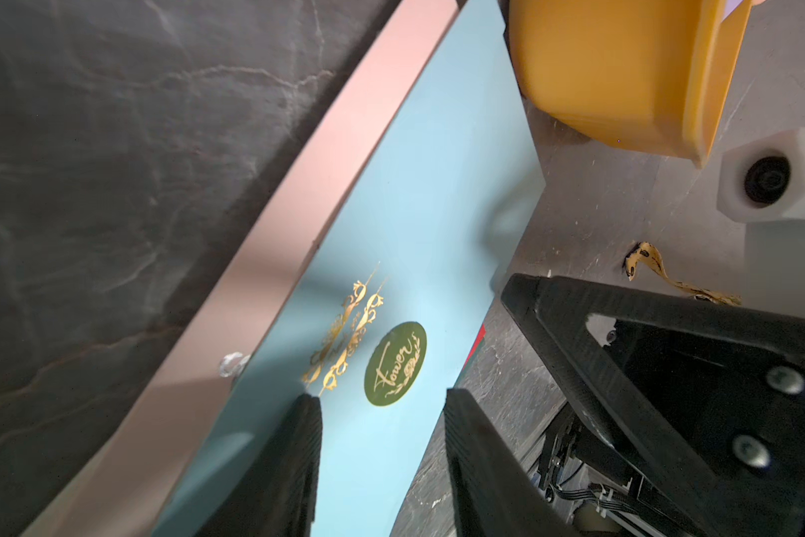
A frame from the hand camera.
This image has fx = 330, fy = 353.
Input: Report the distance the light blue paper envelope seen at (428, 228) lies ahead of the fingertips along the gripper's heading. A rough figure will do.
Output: Approximately 2 inches.
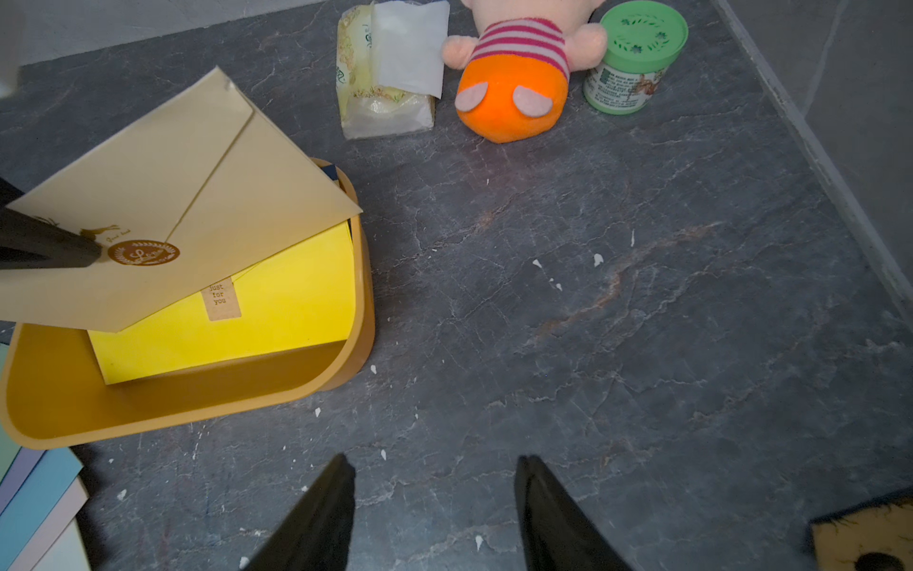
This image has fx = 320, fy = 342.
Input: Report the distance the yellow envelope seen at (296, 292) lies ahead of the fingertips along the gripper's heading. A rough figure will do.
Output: Approximately 6 inches.
